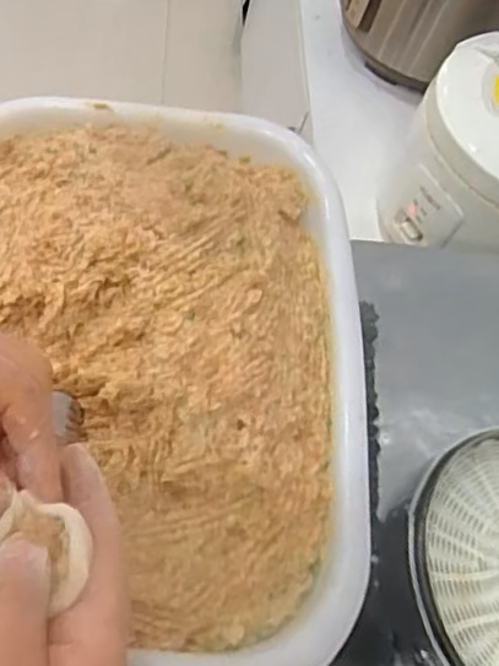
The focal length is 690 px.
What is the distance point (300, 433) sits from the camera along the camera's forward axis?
438 mm

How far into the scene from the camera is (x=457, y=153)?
0.730 meters

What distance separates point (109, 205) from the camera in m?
0.432

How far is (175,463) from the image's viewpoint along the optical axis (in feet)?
1.289

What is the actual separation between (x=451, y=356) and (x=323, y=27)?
702 millimetres

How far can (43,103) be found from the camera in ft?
1.637

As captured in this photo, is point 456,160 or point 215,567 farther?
point 456,160

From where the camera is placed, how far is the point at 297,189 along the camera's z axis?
0.527m

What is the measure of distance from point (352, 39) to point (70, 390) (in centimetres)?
87.4

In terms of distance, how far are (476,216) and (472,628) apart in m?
0.409

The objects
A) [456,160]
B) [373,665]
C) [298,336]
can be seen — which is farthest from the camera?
[456,160]

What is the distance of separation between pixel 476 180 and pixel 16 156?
1.543ft

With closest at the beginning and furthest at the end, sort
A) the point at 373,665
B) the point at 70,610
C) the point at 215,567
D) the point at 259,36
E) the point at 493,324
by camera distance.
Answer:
1. the point at 70,610
2. the point at 215,567
3. the point at 373,665
4. the point at 493,324
5. the point at 259,36

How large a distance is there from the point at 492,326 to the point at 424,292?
6.6 cm

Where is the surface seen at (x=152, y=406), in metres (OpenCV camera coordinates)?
(-0.057, 0.039, 0.401)

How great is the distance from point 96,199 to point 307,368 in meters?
0.171

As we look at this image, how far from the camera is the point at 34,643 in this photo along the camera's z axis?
0.740 ft

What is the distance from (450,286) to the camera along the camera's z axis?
65.8cm

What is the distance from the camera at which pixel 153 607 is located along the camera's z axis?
37.5cm

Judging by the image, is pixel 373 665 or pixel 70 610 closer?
pixel 70 610

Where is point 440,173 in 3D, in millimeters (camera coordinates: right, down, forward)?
(199, -173, 753)

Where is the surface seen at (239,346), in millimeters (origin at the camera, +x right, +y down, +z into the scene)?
(-8, 5, 418)

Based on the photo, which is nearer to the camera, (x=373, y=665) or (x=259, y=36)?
(x=373, y=665)
